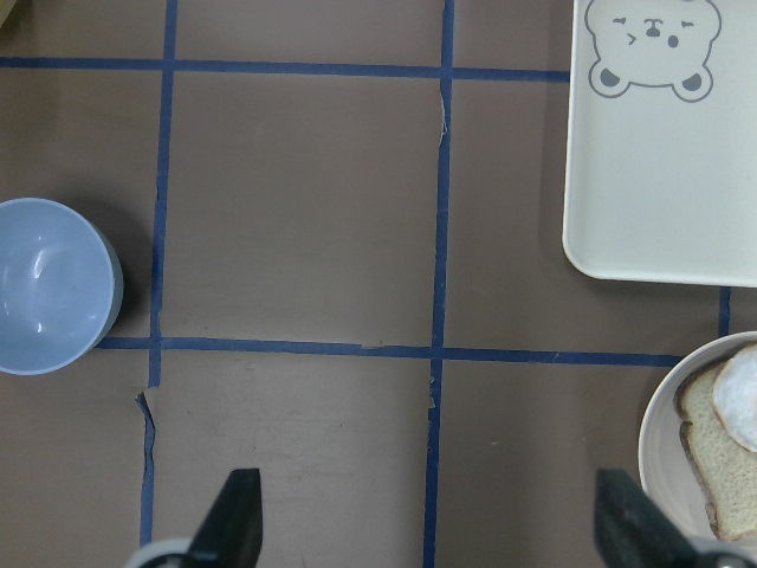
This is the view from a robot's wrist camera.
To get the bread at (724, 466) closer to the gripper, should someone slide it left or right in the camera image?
left
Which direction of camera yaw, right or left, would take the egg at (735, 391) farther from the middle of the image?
left
